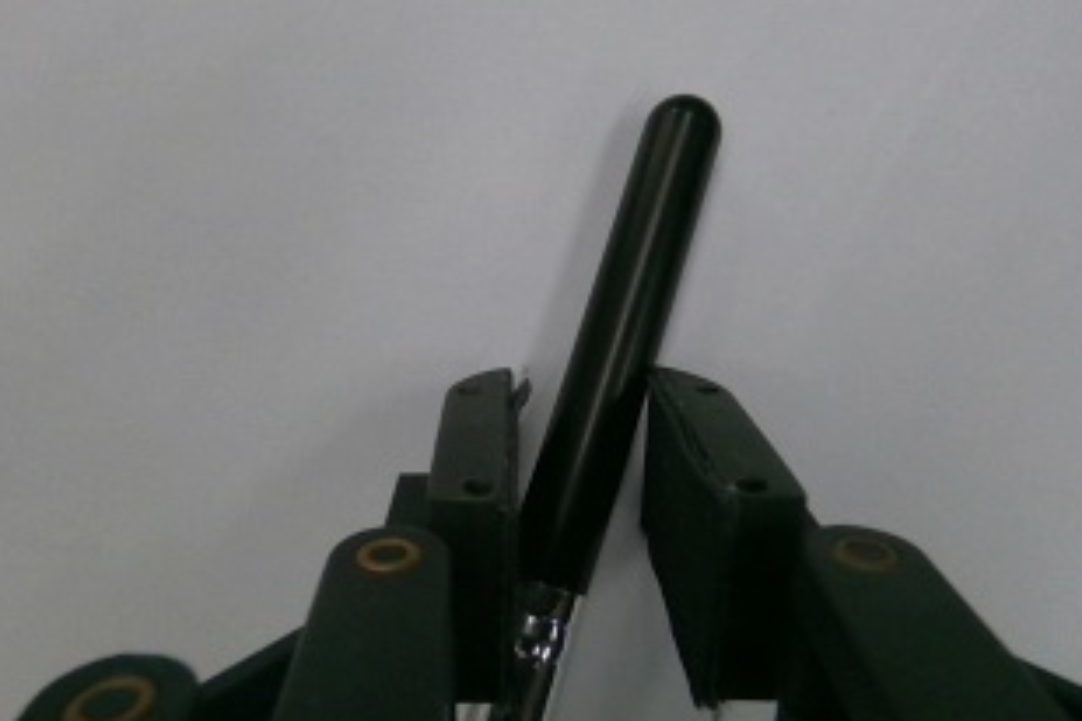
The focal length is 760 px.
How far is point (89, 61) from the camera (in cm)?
12.4
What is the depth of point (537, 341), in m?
0.12
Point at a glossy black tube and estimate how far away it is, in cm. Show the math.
Position in the image: (597, 418)
Opposite edges: (543, 584), (691, 98)
Size in the image = √((691 − 543)² + (584 − 98)²) = 508 px
True size ≈ 6.4 cm
Distance from the camera = focal length × true size ÷ size in the image = 760 × 6.4 ÷ 508 = 9.6 cm
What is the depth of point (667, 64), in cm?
12.3
